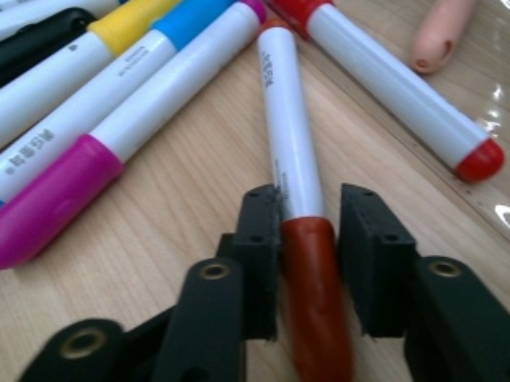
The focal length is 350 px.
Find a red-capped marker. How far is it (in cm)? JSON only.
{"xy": [396, 85], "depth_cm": 12.5}
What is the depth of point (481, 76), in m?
0.143
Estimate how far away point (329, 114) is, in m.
0.135
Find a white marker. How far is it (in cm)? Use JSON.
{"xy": [292, 158], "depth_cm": 9.5}
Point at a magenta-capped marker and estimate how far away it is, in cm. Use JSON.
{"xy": [42, 206], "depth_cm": 10.2}
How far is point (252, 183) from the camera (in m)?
0.122
